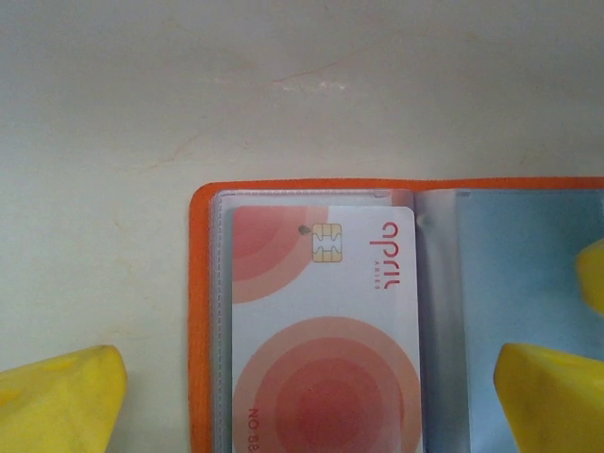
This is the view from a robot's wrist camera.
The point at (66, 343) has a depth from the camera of 11 cm.
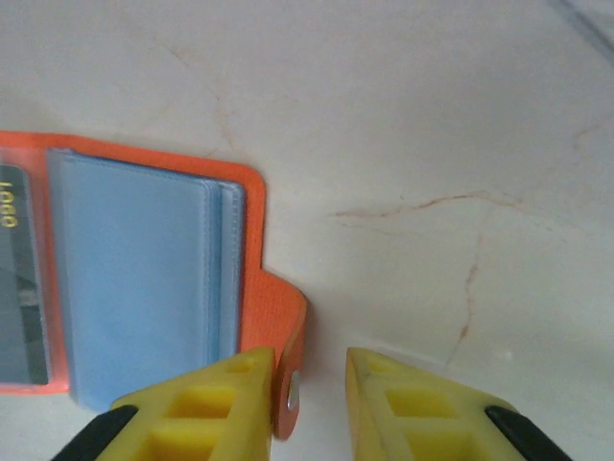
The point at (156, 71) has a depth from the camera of 11 cm.
